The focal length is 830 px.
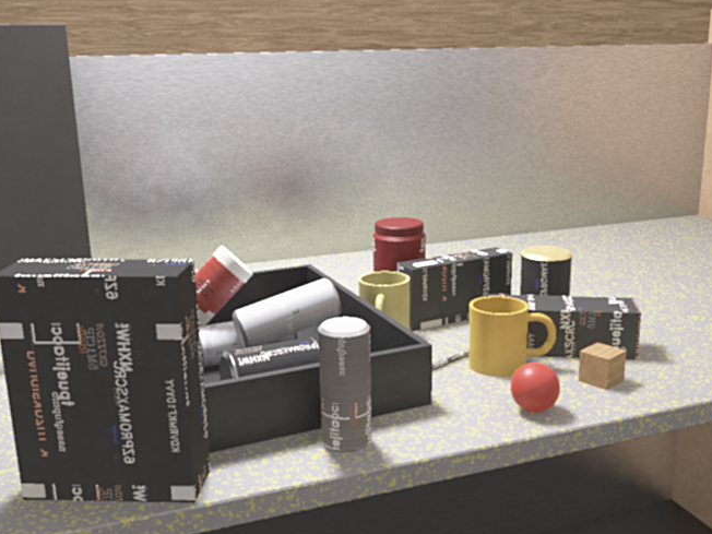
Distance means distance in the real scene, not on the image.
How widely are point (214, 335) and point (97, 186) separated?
535mm

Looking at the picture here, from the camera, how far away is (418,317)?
1.22 m

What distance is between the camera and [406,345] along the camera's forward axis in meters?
1.00

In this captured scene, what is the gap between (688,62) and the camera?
6.016ft

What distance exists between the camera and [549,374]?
3.056 feet

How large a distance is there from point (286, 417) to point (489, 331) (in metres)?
0.29

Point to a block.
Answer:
[602, 366]

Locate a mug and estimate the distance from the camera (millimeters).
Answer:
[502,335], 1037 millimeters

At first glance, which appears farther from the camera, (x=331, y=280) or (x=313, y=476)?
(x=331, y=280)

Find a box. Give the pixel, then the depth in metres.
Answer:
[104,378], 0.756 metres

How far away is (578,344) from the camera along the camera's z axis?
1.10 metres

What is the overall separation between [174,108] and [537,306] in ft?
2.49

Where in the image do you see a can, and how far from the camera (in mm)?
(286,313), 1057 mm

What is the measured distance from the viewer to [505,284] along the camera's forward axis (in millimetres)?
1283

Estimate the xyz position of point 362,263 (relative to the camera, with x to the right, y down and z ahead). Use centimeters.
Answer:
(1.2, -0.6, 159.1)

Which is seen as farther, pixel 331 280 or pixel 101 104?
pixel 101 104

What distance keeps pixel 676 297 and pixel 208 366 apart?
76.7 cm

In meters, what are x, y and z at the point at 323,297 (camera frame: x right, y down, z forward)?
(-0.041, 0.039, 1.072)

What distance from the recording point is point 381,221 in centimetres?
128.5

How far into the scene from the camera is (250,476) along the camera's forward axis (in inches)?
32.62
